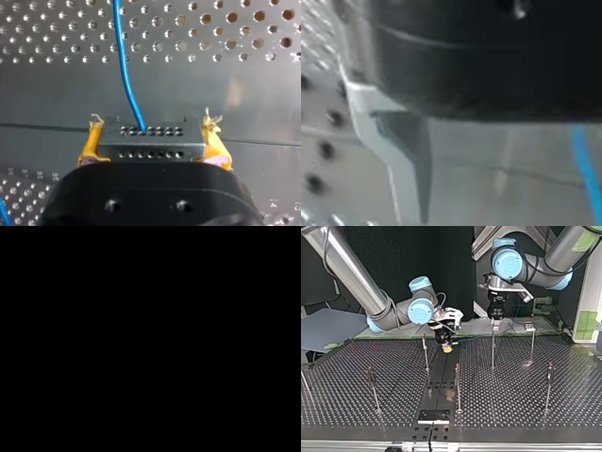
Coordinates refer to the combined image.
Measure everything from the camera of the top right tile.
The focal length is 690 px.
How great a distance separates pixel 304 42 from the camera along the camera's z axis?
0.524m

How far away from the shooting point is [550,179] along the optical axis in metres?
0.456

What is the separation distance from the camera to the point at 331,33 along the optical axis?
0.539 metres

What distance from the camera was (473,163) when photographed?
455 mm

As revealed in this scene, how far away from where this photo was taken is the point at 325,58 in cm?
51.4
